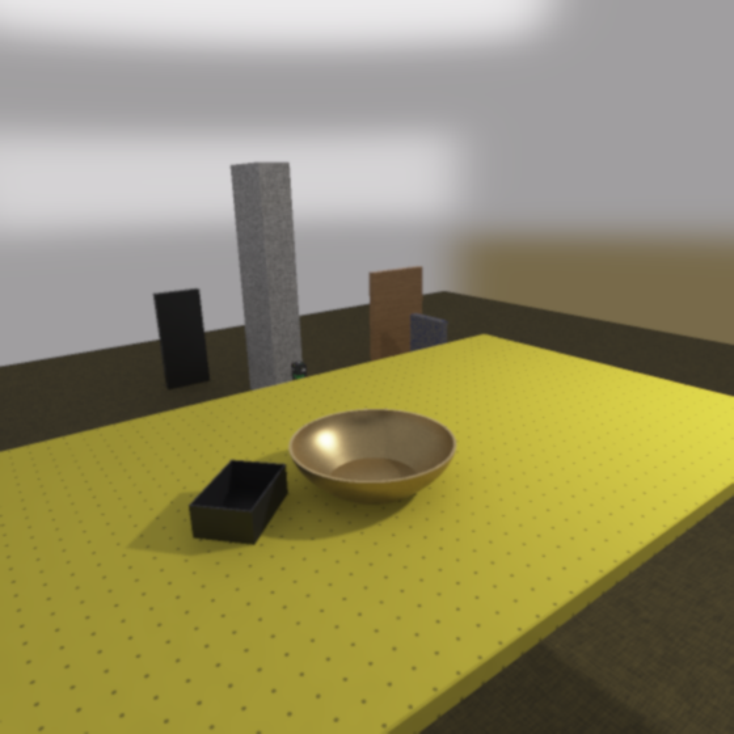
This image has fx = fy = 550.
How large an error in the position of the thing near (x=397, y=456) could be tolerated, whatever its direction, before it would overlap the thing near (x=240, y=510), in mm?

approximately 11 mm

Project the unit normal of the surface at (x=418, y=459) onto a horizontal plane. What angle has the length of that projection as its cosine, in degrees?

approximately 50°

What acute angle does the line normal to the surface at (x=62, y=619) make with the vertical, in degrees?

approximately 0°

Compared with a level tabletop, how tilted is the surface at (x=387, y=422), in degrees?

approximately 60°

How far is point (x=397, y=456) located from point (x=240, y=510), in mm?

approximately 297 mm

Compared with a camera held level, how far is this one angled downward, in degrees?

approximately 18°

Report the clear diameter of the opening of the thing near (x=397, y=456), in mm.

approximately 237 mm

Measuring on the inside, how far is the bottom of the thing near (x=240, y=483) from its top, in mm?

approximately 46 mm

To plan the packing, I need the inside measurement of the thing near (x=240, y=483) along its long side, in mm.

approximately 121 mm

